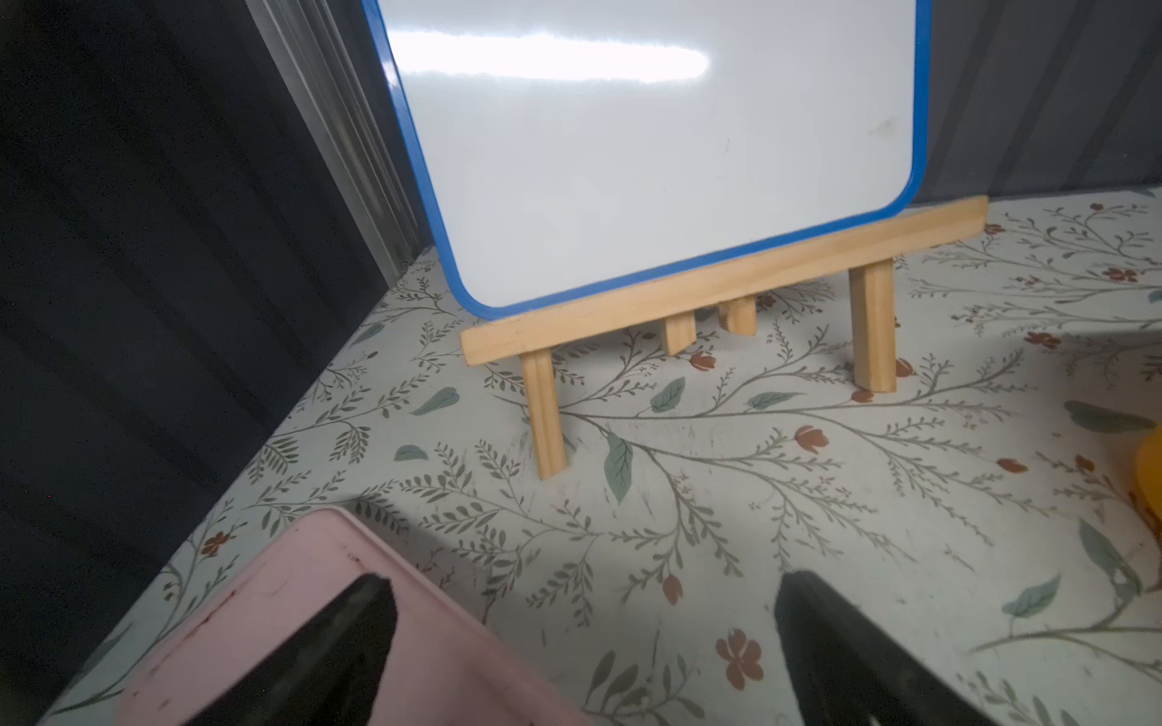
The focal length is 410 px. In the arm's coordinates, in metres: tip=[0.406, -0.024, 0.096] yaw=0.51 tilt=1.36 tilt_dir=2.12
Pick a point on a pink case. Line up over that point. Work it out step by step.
Pink case: at (454, 679)
Spot straight below the gripper: (618, 699)
Error right in the image ≈ -0.050 m
Error up in the image ≈ -0.001 m
Image right, in the arm's axes = (cos(yaw), sin(yaw)) = (cos(0.51), sin(0.51)) = (0.873, 0.488)
Image up, in the arm's axes = (-sin(yaw), cos(yaw)) = (-0.488, 0.873)
Move = error right · image right + error up · image up = -0.050 · (0.873, 0.488) + (-0.001) · (-0.488, 0.873) = (-0.043, -0.025) m
Goal = tip + move = (0.406, -0.024) + (-0.043, -0.025) = (0.363, -0.049) m
Length of the move = √((-0.043)² + (-0.025)²) = 0.050 m
Lined up already (within 0.02 m)? 0.050 ≥ 0.02, so no
